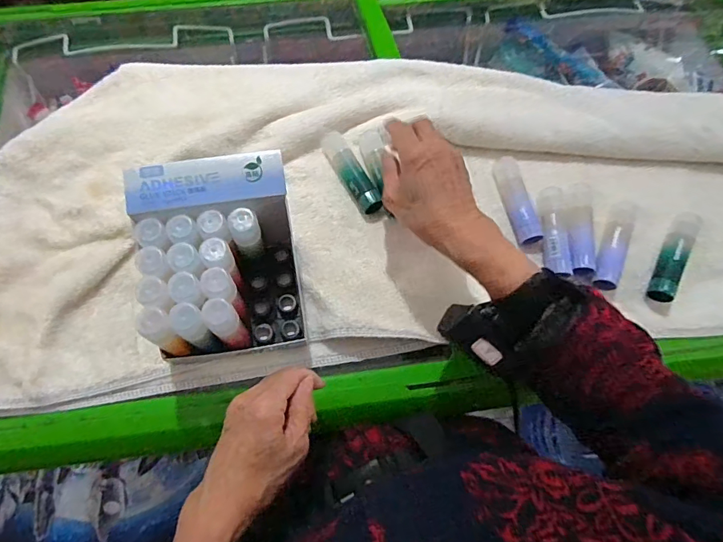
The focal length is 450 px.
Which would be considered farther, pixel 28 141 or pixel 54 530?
pixel 54 530

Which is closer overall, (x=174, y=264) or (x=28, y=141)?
(x=174, y=264)

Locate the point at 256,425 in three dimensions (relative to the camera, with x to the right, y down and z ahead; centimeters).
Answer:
(-7.1, 10.4, 29.8)

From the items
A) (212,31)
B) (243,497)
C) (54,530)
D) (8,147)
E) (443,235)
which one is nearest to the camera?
(243,497)

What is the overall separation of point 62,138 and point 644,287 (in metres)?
0.61

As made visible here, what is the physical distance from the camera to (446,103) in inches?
20.25

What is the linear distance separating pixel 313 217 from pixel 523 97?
289 mm

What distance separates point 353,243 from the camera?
0.46 m

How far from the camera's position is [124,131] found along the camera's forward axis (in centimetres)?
45.2

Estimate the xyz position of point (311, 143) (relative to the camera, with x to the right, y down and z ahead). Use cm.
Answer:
(-5.6, -13.7, 48.3)

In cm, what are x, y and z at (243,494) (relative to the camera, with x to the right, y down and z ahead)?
(-7.9, 14.7, 29.2)

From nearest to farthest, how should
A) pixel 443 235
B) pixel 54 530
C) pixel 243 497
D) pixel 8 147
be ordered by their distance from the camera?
pixel 243 497
pixel 443 235
pixel 8 147
pixel 54 530

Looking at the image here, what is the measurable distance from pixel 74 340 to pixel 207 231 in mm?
174

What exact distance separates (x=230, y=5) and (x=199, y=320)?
0.55m

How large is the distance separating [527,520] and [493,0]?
0.75m

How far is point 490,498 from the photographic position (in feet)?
0.79

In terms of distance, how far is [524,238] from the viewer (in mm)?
489

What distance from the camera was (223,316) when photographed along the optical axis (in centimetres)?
32.7

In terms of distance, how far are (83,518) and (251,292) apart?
1.14m

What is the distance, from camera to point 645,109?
0.53 meters

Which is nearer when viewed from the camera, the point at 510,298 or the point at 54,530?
the point at 510,298

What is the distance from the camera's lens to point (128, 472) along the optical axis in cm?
116.1

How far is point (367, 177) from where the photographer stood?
467mm
